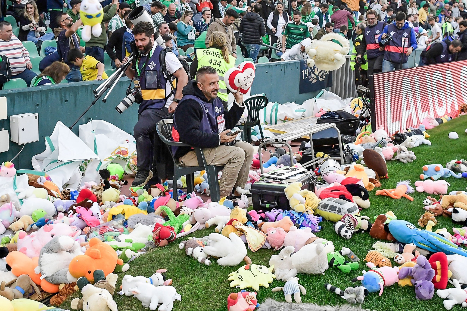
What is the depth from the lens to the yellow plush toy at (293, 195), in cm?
513.3
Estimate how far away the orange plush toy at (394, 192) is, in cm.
580.9
